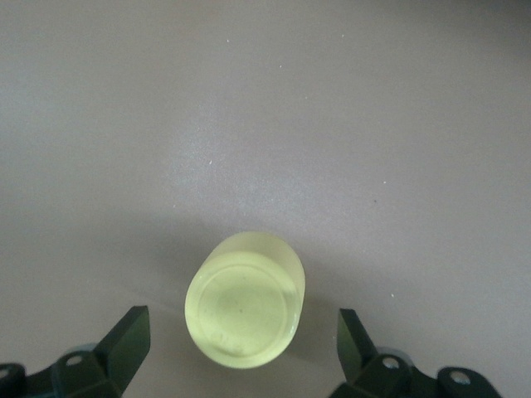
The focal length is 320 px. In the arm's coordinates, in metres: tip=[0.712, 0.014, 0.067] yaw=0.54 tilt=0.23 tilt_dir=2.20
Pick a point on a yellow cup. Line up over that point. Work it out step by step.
Yellow cup: at (246, 311)
Going straight down, the gripper lands at: (246, 317)
Gap right in the image ≈ 0.001 m
Gap up in the image ≈ 0.006 m
Image right, in the arm's axes = (cos(yaw), sin(yaw)) = (cos(0.54), sin(0.54)) = (0.858, 0.514)
Image up, in the arm's axes = (-sin(yaw), cos(yaw)) = (-0.514, 0.858)
Move = gap right * image right + gap up * image up = 0.001 * (0.858, 0.514) + 0.006 * (-0.514, 0.858) = (-0.002, 0.006) m
Goal = tip + move = (0.712, 0.014) + (-0.002, 0.006) = (0.710, 0.020) m
Length of the move = sqrt((-0.002)^2 + 0.006^2) = 0.006 m
Already lined up (within 0.02 m)? 0.006 < 0.02, so yes
